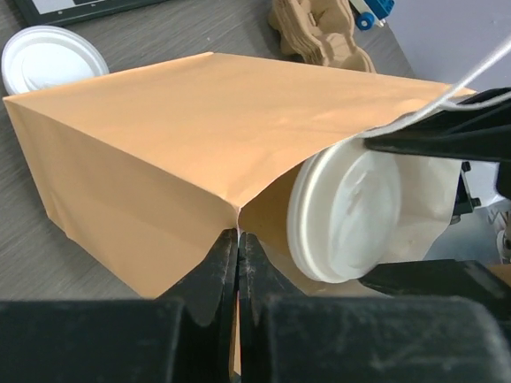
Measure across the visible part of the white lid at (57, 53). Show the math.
True size ≈ 8.2 cm
Opposite edges: (2, 65), (92, 46)
Apparent size = √((92 - 2)² + (65 - 46)²) = 92 px
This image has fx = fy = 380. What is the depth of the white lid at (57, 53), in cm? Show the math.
Distance from the camera = focal length · true size / apparent size = 380 · 8.2 / 92 = 33.9 cm
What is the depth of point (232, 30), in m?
0.505
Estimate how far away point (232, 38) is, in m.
0.503
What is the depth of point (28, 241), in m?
0.346
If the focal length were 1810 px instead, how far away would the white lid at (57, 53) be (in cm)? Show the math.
Distance from the camera = focal length · true size / apparent size = 1810 · 8.2 / 92 = 161.3 cm
